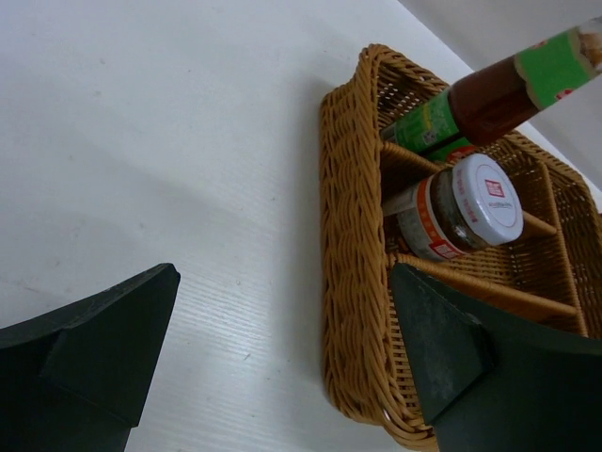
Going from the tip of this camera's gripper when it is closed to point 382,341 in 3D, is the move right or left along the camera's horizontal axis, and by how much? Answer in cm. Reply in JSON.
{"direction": "right", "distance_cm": 5.4}

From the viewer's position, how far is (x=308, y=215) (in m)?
0.281

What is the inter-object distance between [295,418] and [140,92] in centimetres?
22.9

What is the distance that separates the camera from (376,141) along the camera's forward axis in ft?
0.844

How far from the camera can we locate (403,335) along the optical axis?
0.446 ft

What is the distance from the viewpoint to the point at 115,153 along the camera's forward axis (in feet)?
0.708

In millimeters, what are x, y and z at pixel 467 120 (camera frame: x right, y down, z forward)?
(124, -79, 259)

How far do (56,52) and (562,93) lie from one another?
31.3cm

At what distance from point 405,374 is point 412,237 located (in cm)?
10.3

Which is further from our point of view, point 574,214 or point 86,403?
point 574,214

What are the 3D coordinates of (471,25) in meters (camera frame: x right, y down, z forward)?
(0.257, -0.296, 0.524)

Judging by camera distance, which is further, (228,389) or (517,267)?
(517,267)

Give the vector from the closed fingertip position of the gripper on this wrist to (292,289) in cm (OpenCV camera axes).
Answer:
(0.3, 2.4, 10.3)

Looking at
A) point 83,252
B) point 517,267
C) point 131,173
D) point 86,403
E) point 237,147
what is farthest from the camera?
point 517,267

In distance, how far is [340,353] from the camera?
0.232m

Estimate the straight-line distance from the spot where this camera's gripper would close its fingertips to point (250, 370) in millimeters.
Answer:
98

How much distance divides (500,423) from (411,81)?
1.017 feet

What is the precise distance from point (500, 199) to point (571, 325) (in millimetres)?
204

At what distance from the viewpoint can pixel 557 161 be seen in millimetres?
440

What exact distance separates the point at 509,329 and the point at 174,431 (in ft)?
0.570

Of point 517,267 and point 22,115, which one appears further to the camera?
point 517,267

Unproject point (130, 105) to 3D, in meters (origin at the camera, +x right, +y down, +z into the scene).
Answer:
(-0.104, -0.079, 0.231)

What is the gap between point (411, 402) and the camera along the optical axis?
259 mm

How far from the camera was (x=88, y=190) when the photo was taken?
201 mm

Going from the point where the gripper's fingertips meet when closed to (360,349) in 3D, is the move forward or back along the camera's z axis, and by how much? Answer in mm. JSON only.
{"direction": "forward", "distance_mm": 65}

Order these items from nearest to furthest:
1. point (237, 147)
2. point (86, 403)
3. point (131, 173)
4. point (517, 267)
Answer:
point (86, 403), point (131, 173), point (237, 147), point (517, 267)

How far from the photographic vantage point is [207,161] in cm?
24.8
